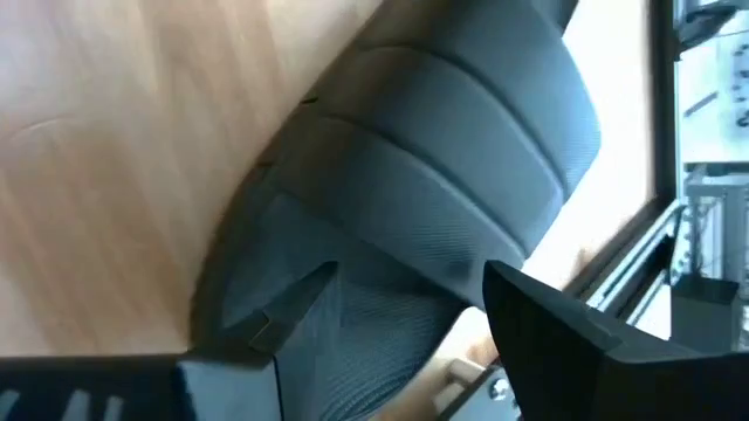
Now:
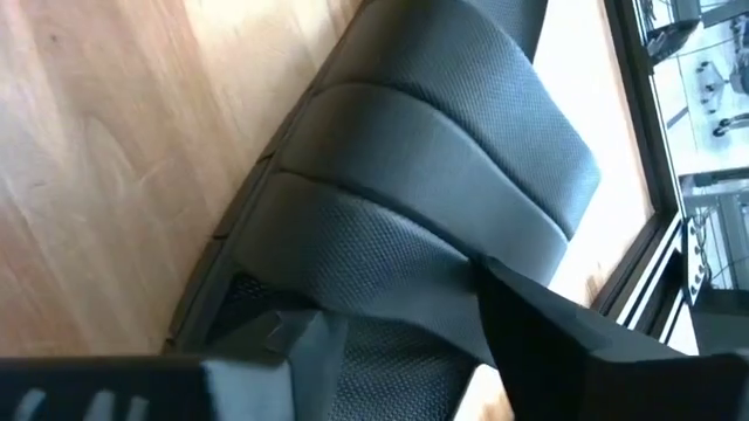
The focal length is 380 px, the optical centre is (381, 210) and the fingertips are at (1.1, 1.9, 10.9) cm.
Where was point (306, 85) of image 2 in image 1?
[349, 41]
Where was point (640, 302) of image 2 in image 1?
[623, 277]
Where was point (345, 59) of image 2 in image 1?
[390, 24]
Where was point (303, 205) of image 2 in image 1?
[342, 148]
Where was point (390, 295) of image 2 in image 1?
[399, 235]
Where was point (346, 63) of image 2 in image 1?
[391, 29]
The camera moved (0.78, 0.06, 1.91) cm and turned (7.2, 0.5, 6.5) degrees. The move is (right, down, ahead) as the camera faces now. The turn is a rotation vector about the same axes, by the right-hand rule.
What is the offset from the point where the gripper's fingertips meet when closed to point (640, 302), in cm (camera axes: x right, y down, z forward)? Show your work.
In image 1: (623, 277)
Lens distortion: small
With the camera's turn undone = (623, 277) rotated by (-7.2, -0.5, -6.5) degrees = (633, 298)
Shift in x = 633 − 640 = -7 px, too small to triangulate
Depth by eye ≈ 28.6 cm
Right of the camera ≈ 19.7 cm
Down from the camera ≈ 7.0 cm
From the fingertips = (right, down, depth) − fingertips = (19.7, 7.0, 28.6) − (1.1, 1.9, 10.9) = (18.6, 5.1, 17.7) cm
Would closing now pinch that exact spot? no
